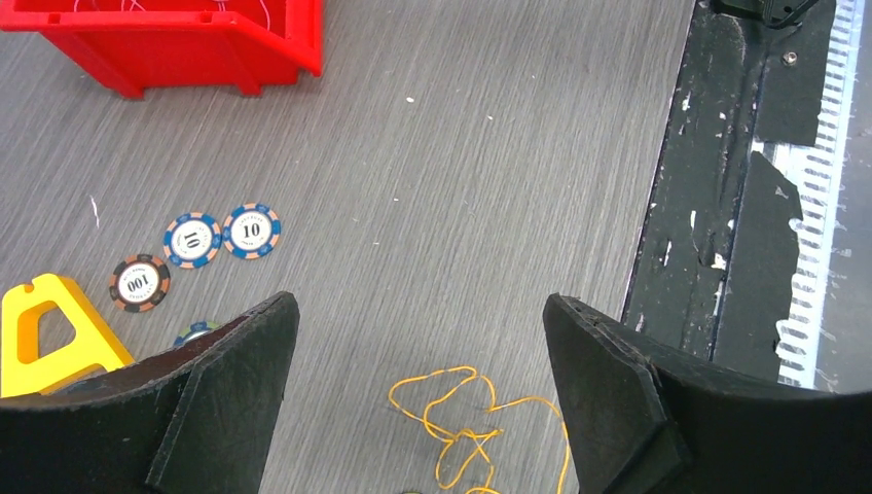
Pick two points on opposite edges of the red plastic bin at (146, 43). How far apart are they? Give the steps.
True size ≈ 16.6 cm
Edge pixels: (60, 48), (321, 48)
Size in the image = 321 - 60 = 261 px
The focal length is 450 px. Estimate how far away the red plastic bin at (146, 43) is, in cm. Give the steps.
Depth = focal length × true size / size in the image = 450 × 16.6 / 261 = 28.6 cm
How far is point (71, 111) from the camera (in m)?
0.333
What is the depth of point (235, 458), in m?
0.099
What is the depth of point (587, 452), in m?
0.112
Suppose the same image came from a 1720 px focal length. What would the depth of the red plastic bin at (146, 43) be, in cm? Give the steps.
Depth = focal length × true size / size in the image = 1720 × 16.6 / 261 = 109.4 cm
